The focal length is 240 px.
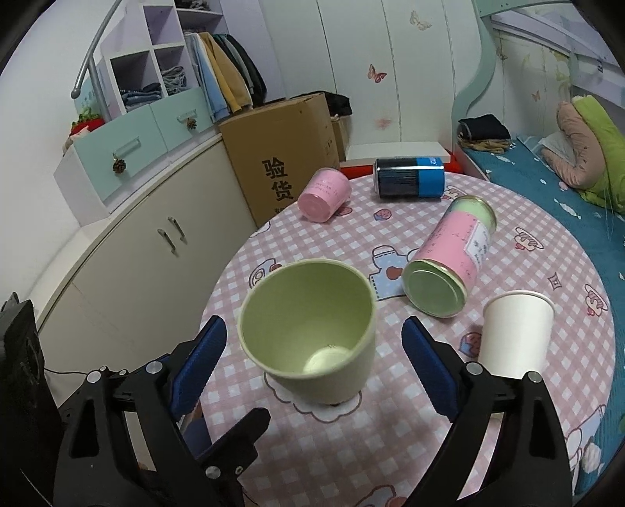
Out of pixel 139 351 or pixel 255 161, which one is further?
pixel 255 161

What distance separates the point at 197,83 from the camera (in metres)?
0.888

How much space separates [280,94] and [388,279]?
1532 mm

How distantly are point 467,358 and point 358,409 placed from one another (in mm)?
106

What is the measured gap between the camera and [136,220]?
0.610 metres

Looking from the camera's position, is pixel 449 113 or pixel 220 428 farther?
pixel 449 113

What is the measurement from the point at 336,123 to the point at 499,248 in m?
1.179

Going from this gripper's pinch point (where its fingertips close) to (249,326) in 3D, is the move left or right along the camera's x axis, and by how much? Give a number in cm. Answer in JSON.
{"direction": "left", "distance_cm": 3.8}

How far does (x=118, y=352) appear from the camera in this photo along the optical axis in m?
0.510

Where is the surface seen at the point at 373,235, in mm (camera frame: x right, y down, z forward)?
(84, -25, 319)

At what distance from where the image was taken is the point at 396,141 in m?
1.458

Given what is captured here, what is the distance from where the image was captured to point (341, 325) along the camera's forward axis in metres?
0.186

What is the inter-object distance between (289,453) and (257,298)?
0.438 feet

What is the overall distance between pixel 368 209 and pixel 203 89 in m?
1.122

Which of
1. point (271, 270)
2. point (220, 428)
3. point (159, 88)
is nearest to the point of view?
point (220, 428)

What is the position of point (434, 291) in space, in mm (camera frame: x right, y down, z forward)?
(106, 33, 189)

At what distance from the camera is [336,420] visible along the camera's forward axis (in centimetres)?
16.0

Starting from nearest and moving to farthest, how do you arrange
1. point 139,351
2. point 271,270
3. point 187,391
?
point 187,391 < point 271,270 < point 139,351

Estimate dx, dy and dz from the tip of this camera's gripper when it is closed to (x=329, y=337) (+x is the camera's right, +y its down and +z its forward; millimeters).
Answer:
(14, 36, 69)

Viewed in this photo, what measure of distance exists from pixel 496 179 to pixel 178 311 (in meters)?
1.460

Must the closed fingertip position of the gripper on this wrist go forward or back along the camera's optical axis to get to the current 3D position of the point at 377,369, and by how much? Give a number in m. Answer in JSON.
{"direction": "forward", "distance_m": 0.057}

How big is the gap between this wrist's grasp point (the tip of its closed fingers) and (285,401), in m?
0.108

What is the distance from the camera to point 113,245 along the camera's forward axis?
529 millimetres

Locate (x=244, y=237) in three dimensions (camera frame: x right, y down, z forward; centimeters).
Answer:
(-34.6, -8.6, 120.9)

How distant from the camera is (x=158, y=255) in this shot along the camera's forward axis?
2.292ft

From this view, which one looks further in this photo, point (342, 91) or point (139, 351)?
point (342, 91)

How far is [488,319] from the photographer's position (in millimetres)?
148
